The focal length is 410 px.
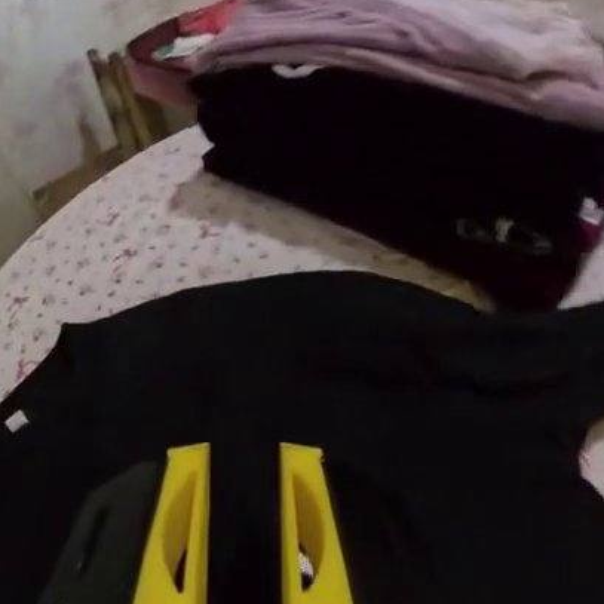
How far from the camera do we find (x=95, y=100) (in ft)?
5.599

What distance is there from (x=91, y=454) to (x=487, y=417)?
302mm

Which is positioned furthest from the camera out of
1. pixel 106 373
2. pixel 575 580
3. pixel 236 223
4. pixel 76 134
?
pixel 76 134

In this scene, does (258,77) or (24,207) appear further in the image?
(24,207)

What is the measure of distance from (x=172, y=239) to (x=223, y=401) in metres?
0.244

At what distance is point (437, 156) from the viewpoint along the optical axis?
1.164ft

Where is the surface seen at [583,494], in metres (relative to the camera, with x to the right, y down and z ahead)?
(0.206, 0.115, 0.239)

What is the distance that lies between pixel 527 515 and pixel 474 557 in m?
0.049

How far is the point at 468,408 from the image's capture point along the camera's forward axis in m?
0.282

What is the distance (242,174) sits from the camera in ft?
1.661

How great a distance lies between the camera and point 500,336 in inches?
11.39

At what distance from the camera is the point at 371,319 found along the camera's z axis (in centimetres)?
31.7

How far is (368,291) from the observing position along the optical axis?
335 millimetres

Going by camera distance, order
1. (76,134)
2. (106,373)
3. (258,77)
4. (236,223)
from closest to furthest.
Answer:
(106,373) < (258,77) < (236,223) < (76,134)

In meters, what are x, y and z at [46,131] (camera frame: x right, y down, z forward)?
(-1.069, -0.850, 1.639)

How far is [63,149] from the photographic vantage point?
67.96 inches

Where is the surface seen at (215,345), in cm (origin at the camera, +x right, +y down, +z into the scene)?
(-6.9, 3.3, 33.0)

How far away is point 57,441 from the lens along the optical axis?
0.291 metres

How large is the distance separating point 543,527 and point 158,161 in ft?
2.173

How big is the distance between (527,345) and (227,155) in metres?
0.383

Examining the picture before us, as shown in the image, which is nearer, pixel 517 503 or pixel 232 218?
pixel 517 503

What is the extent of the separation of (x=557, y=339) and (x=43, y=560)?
42.0 cm

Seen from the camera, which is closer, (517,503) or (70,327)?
(517,503)
